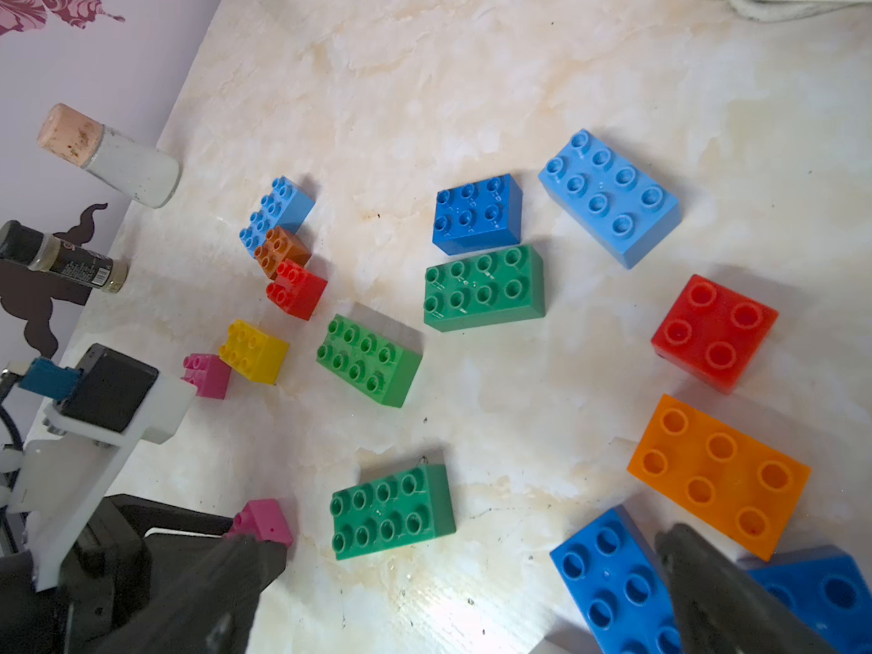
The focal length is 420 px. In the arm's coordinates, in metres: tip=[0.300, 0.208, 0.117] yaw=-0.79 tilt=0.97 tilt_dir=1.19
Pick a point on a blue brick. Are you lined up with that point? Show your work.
Blue brick: pixel (613, 596)
Spot straight below the gripper: (577, 539)
Offset right in the picture ≈ 0.012 m
Offset up in the picture ≈ -0.018 m
Picture right, in the arm's axes = (cos(yaw), sin(yaw)) = (cos(-0.79), sin(-0.79)) = (0.704, -0.710)
Picture up, in the arm's axes = (-sin(yaw), cos(yaw)) = (0.710, 0.704)
Move = offset right · picture right + offset up · picture up = 0.012 · (0.704, -0.710) + (-0.018) · (0.710, 0.704) = (-0.004, -0.021) m
Target = tip + move = (0.300, 0.208) + (-0.004, -0.021) = (0.296, 0.187) m
Distance to move = √((-0.004)² + (-0.021)²) = 0.021 m
Lined up (within 0.02 m)? 0.021 ≥ 0.02, so no
